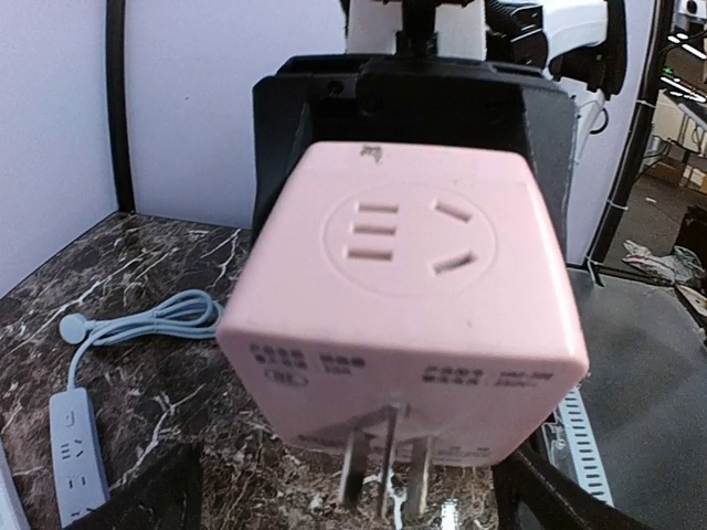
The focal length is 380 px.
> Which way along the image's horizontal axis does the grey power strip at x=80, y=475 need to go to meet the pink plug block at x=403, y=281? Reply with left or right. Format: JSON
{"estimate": "right"}
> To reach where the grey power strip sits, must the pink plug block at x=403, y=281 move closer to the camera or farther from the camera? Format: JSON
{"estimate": "farther"}
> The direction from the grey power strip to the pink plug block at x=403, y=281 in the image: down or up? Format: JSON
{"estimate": "up"}
